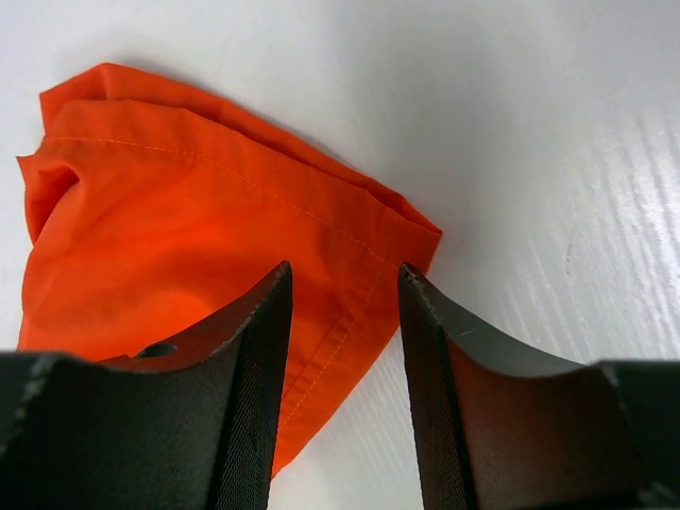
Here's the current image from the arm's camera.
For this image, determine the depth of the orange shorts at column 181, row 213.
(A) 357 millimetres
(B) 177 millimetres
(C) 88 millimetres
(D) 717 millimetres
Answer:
B
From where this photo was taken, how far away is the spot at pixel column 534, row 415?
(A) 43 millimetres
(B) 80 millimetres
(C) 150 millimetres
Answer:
A
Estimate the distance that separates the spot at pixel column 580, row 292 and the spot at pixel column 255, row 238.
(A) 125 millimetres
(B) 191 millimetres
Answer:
A
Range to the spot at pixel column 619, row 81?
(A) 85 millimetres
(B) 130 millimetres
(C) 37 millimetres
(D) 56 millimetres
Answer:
B
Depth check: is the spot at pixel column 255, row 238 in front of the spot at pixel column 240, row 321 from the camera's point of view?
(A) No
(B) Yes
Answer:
A
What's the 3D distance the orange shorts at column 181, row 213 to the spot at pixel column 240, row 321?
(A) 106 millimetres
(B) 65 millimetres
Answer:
A
